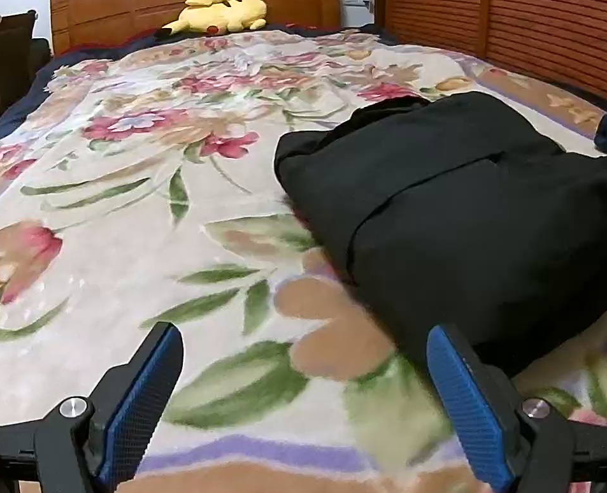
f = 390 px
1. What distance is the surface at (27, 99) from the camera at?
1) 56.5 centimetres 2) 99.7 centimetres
2)
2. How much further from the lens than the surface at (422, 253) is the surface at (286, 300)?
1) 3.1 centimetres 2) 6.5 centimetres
2)
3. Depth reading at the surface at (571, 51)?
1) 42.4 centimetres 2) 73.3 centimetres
2)
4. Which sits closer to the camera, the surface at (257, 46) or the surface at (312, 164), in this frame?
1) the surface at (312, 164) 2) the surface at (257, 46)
1)
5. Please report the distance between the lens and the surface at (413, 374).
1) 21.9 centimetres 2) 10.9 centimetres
1)
